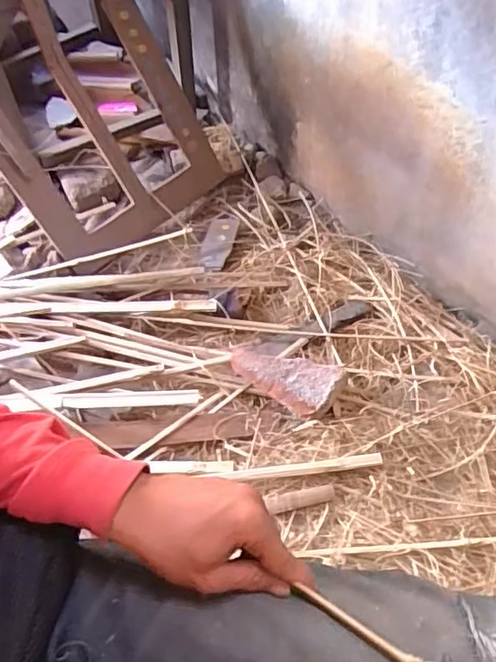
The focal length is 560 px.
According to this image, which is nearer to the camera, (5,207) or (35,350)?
(35,350)

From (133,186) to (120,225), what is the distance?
0.293ft

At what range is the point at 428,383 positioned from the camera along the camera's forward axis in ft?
2.950

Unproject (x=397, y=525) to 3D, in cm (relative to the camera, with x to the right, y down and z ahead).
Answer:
(21.6, 28.1, 76.7)

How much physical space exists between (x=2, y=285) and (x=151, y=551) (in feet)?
2.688

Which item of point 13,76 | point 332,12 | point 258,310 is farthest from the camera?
point 13,76

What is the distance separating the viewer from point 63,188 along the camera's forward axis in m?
1.243

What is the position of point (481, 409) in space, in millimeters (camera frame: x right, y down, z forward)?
(368, 125, 842)

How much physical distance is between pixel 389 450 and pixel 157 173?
2.686 feet

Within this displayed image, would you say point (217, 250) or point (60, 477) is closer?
point (60, 477)

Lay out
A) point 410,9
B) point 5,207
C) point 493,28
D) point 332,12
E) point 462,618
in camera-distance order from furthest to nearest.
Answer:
point 5,207 > point 332,12 > point 410,9 > point 493,28 > point 462,618

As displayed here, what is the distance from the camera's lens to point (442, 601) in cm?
38.8

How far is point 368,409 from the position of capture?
87.3 cm

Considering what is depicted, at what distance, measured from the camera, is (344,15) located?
900mm

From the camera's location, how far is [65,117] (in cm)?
138.9

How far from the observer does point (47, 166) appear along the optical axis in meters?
1.272

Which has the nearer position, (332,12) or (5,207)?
(332,12)

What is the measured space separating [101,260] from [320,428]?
553 millimetres

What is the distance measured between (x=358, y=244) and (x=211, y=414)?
0.446 meters

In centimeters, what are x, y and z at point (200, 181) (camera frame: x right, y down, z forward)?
(-10.0, -32.2, 126.2)

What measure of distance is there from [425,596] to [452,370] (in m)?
0.554

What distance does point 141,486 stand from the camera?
0.395 m

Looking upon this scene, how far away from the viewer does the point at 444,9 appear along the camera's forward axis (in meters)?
0.742
